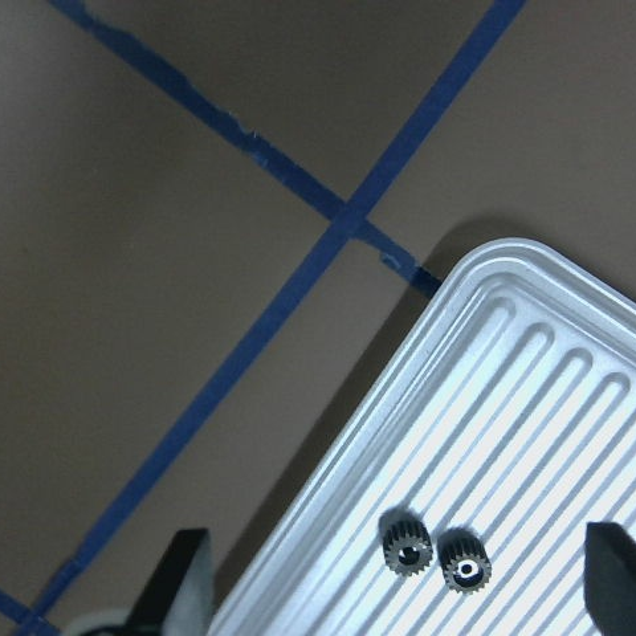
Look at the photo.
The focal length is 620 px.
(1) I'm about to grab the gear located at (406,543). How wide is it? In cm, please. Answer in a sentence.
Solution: The real-world width of the gear located at (406,543) is close to 2.1 cm.
